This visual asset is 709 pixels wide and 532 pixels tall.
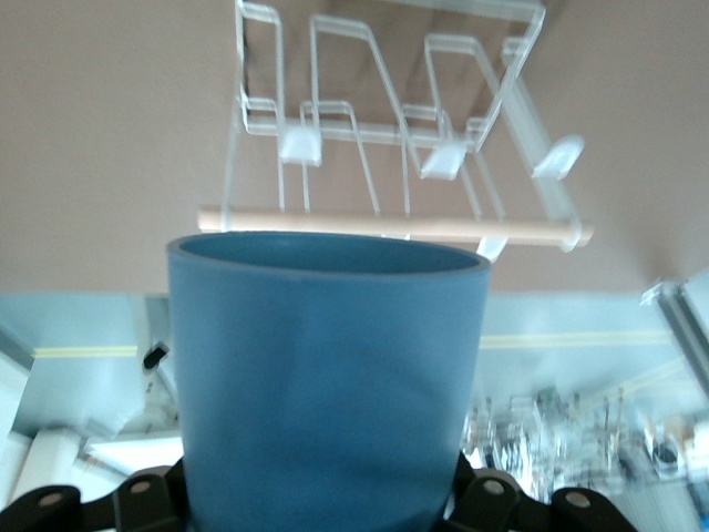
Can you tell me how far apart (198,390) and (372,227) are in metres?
0.180

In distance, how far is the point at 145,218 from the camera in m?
0.474

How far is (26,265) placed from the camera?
1.715ft

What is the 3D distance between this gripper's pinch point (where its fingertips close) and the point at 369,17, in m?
0.291

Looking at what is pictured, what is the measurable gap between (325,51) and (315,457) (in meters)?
0.325

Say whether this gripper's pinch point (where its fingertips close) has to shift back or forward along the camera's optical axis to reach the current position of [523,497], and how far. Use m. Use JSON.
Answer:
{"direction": "back", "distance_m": 0.057}

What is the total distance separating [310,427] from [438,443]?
3.1 cm

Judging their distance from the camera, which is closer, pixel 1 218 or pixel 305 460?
pixel 305 460

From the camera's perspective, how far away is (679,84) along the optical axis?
1.313 feet

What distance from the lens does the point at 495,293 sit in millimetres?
738

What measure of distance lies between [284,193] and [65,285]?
345 mm

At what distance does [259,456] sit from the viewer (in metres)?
0.082

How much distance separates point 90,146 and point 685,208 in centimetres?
71.3

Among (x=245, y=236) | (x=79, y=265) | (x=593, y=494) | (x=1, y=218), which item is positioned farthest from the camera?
(x=79, y=265)

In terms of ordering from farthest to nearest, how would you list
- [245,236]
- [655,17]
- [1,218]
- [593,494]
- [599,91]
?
[1,218] > [599,91] > [655,17] > [245,236] > [593,494]

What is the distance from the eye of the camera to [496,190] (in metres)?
0.498

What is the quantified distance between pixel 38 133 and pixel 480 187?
17.03 inches

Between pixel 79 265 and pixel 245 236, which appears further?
pixel 79 265

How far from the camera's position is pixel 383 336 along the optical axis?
7.6cm

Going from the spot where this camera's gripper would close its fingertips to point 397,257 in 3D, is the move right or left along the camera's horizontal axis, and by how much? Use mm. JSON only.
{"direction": "right", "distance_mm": 23}

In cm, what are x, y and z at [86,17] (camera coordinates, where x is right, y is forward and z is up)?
(-18.6, 29.2, 17.4)

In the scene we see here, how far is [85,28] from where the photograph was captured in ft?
0.978

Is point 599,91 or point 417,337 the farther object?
point 599,91

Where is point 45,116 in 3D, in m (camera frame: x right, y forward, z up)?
(-0.259, 0.353, 0.128)

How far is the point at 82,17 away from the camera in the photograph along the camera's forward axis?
11.49 inches

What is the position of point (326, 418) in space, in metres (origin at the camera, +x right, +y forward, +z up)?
(-0.006, 0.079, -0.027)

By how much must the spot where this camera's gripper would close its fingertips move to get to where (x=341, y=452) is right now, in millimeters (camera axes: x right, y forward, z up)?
(7, -83, 28)
